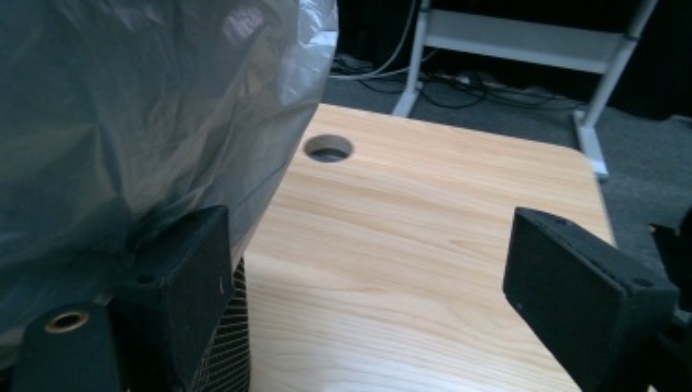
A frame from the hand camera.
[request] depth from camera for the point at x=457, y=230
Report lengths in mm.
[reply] around 317mm
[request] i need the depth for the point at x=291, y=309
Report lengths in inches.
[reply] around 10.1in
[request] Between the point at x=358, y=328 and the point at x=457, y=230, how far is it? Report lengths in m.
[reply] around 0.119m
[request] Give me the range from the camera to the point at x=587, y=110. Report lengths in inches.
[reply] around 64.4in
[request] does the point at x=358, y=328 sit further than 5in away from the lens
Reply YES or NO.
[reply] YES
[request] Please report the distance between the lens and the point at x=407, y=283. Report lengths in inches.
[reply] around 10.8in
